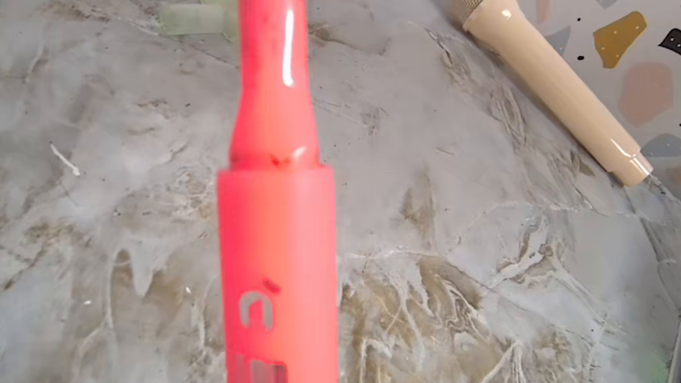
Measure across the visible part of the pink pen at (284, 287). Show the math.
Actual size: about 1.4 cm
Edges: (223, 289), (336, 286)
Size in pixels = sqrt((336 - 223)^2 + (289 - 286)^2) = 113 px
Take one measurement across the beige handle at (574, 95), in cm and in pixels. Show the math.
Actual size: about 20.7 cm
Edges: (481, 2), (651, 172)
Size in pixels = sqrt((651 - 481)^2 + (172 - 2)^2) = 240 px
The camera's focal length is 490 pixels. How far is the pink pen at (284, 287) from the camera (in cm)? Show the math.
Distance = focal length * actual size / size in pixels = 490 * 1.4 / 113 = 6.1 cm
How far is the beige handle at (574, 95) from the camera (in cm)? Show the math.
Distance = focal length * actual size / size in pixels = 490 * 20.7 / 240 = 42.3 cm
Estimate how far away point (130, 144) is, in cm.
23.4
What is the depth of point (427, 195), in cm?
31.6
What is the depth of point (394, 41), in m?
0.396
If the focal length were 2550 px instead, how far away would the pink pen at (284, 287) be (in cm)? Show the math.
Distance = focal length * actual size / size in pixels = 2550 * 1.4 / 113 = 31.6 cm
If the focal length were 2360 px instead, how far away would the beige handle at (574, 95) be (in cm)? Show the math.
Distance = focal length * actual size / size in pixels = 2360 * 20.7 / 240 = 203.6 cm
